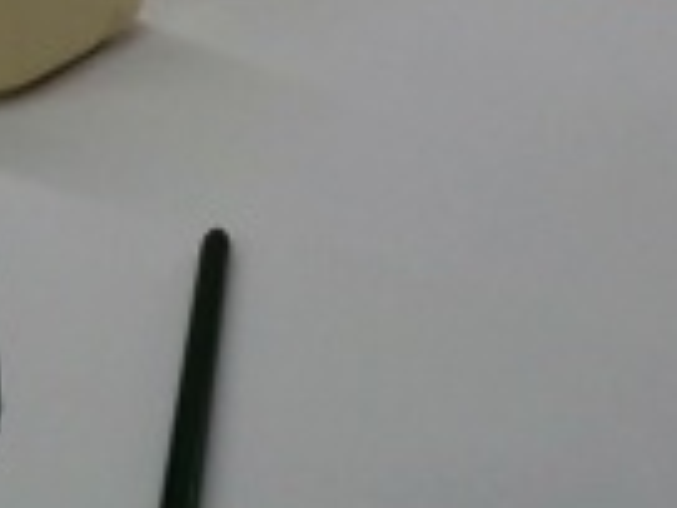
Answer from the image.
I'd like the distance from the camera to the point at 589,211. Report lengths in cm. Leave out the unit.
27.7

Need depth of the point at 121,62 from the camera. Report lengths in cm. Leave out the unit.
34.8

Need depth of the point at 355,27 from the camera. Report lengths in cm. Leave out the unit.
37.2

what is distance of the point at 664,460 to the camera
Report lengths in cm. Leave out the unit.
20.8

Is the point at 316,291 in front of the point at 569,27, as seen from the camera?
yep

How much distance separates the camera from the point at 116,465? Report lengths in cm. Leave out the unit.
21.0

